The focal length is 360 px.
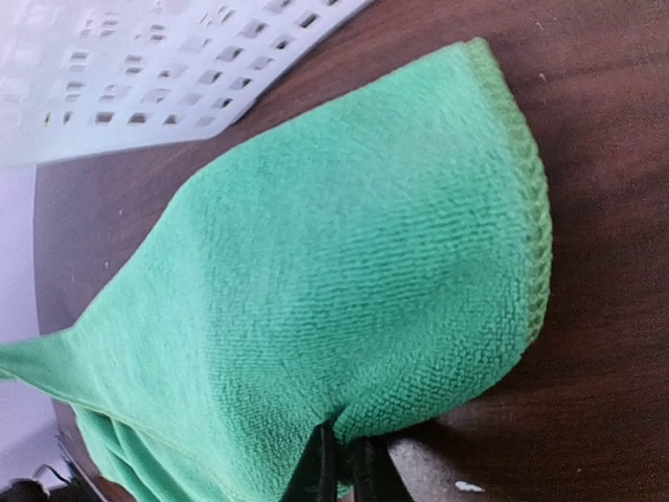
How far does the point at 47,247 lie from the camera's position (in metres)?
0.397

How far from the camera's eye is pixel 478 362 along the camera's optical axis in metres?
0.078

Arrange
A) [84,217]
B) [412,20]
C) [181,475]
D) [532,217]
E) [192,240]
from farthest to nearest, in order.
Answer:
1. [84,217]
2. [181,475]
3. [192,240]
4. [412,20]
5. [532,217]

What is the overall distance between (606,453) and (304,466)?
0.078 metres

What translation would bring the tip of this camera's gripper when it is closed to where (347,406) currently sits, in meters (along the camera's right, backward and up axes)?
(0.000, 0.000, 0.011)

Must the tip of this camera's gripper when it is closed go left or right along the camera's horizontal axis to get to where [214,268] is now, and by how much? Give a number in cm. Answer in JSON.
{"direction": "left", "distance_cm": 4.6}

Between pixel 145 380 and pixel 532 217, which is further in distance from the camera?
pixel 145 380

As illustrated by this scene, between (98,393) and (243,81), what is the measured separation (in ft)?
0.885

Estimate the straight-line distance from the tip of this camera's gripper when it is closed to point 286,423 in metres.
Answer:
0.023

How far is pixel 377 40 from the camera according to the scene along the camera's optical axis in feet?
0.337

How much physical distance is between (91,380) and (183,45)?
28.6 centimetres

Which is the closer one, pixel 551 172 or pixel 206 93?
pixel 551 172

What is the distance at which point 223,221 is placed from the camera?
12.0cm

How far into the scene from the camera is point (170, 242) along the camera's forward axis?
14.7cm

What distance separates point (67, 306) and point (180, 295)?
0.974ft

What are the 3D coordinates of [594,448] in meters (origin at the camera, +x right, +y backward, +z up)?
(0.067, -0.066, -0.052)

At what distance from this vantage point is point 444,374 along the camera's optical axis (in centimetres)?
8.1

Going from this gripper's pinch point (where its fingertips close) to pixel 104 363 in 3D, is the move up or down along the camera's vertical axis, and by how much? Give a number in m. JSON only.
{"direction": "down", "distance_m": 0.032}

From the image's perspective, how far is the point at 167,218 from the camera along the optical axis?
0.145m

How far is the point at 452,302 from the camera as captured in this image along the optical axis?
8.2 centimetres

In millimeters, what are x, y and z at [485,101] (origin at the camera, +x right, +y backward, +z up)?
(35, -75, 35)

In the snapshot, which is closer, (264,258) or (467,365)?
(467,365)

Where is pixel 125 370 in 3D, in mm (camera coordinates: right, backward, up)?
(-141, -195, -80)

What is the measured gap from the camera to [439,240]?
3.26 inches

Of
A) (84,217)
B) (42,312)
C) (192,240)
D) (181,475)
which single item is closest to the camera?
(192,240)

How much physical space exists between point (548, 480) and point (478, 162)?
0.290 ft

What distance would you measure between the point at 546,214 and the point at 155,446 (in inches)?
9.48
